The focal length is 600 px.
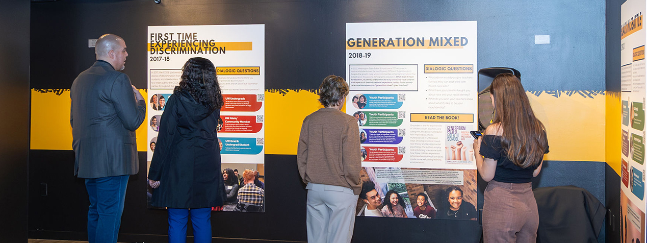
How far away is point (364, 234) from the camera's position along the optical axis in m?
5.49

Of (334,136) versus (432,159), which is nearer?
(334,136)

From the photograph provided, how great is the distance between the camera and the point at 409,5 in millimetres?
5294

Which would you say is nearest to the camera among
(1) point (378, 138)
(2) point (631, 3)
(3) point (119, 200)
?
(2) point (631, 3)

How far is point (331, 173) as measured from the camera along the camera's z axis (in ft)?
12.0

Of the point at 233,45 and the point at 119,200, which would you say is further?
the point at 233,45

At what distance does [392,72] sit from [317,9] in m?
0.91

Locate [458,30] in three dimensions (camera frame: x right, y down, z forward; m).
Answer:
(1.17, -0.79, 5.18)

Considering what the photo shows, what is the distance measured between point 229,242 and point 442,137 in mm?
2242

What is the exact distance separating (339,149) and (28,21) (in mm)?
3599

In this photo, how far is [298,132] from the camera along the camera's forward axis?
5560mm

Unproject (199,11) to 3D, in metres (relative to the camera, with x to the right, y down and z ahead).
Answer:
(-1.18, -1.05, 5.75)

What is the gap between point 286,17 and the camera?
5.56m

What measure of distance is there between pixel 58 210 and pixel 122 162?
226 cm

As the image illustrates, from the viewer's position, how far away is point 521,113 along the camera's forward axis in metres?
3.14

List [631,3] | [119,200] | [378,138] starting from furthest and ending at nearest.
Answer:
[378,138]
[119,200]
[631,3]

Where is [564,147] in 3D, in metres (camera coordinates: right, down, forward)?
(2.04, 0.22, 5.04)

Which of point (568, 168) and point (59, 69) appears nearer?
point (568, 168)

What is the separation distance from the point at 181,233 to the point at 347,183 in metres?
1.27

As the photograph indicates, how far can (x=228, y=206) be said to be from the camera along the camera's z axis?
577cm

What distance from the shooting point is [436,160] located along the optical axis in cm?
529

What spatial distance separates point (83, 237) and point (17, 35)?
2054 mm

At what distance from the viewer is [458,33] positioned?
5.18 m
